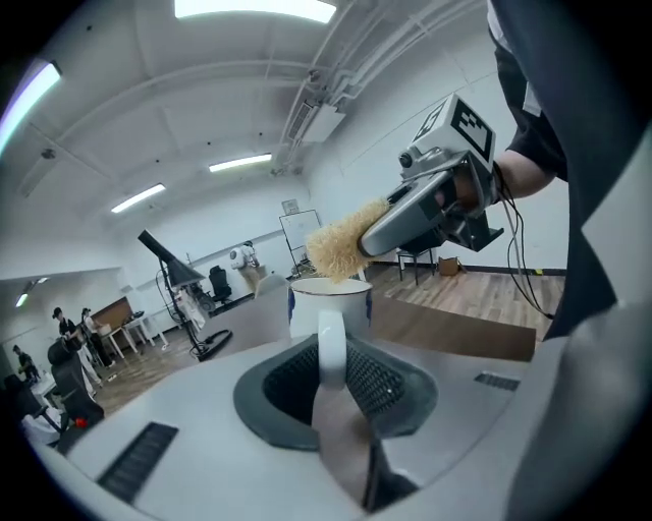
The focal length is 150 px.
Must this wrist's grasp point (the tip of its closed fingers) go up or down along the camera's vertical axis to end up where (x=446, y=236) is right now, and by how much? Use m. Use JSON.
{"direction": "up", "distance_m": 0.080}

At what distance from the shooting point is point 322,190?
3.92 meters

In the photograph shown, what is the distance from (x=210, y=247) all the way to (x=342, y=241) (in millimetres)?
4488

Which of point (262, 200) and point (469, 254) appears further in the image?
point (262, 200)

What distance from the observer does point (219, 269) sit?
3.52 m

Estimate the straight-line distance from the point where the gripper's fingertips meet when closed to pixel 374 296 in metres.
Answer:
0.46

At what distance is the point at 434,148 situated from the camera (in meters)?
0.12

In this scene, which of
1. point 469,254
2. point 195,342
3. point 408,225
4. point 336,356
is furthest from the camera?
point 469,254

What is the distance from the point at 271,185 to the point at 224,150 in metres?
1.68

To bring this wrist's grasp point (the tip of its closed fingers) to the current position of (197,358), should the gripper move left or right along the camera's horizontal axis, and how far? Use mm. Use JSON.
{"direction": "left", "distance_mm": 499}

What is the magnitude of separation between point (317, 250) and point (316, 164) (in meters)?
4.33

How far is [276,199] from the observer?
4178 millimetres

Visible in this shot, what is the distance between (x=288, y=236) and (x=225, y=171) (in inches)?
92.58

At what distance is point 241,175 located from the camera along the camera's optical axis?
11.605 feet

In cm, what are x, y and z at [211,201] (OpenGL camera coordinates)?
(-307.1, 149.3, -337.5)

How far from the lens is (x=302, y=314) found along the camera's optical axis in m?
0.12

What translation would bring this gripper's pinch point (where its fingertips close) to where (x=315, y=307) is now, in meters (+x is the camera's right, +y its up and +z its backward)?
(-0.018, 0.014, -0.009)

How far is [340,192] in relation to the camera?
335.9 cm

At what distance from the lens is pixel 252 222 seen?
153.40 inches

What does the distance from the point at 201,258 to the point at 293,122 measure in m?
3.80

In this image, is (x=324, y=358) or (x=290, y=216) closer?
(x=324, y=358)

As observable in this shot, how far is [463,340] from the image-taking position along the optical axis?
0.22 m

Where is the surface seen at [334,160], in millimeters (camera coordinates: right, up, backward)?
(152, 2178, -3076)

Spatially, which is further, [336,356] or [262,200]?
[262,200]

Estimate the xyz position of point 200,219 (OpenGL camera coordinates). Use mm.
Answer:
(-3298, 1014, -3260)

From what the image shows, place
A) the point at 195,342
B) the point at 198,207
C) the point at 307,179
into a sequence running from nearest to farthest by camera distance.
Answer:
the point at 195,342 < the point at 198,207 < the point at 307,179

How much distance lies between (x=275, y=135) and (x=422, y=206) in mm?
4002
